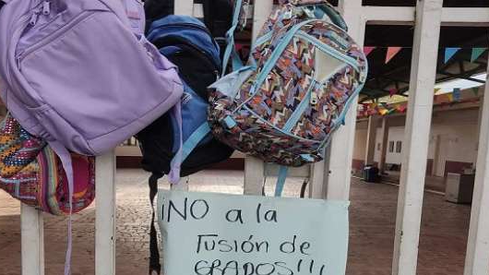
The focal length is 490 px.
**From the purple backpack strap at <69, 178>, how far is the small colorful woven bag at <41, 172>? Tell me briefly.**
I get 0.08 m.

